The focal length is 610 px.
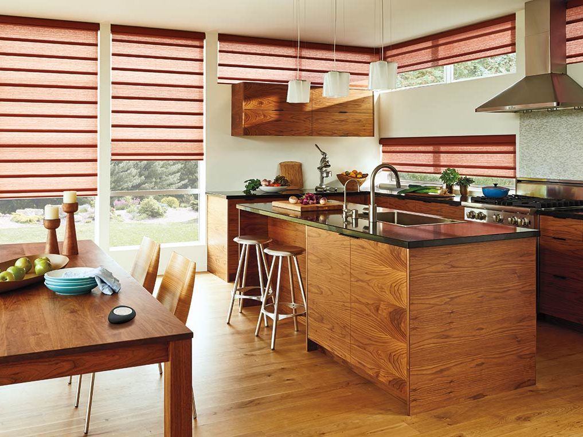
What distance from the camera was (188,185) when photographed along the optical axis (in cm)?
932

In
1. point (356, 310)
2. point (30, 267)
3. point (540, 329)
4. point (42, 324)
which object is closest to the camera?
point (42, 324)

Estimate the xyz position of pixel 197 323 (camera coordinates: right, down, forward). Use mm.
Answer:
(-750, 836, 4801)

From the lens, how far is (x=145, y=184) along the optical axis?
29.9ft

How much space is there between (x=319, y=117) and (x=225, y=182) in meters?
1.33

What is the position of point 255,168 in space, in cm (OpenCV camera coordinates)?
(-43, -60, 716)

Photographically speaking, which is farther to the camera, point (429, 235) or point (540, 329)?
point (540, 329)

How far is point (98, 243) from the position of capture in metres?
6.25

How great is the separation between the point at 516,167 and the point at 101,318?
4820 mm

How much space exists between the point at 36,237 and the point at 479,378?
7.97m

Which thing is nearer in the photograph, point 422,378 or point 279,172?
point 422,378

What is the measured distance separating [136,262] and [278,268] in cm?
110

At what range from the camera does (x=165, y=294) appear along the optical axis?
2.92 meters

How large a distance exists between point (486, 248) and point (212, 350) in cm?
195

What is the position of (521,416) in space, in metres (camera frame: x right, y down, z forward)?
(1.16, 1.00, 3.12)

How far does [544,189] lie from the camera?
5642 millimetres

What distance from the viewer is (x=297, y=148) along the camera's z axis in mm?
7400

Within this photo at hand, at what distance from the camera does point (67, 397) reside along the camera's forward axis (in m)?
3.28

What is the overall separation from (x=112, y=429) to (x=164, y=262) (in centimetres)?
383

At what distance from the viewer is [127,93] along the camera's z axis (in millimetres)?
6431

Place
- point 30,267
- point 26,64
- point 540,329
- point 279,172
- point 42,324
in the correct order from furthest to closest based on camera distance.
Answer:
point 279,172 > point 26,64 > point 540,329 > point 30,267 > point 42,324

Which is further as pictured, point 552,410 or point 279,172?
point 279,172

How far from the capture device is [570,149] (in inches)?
211
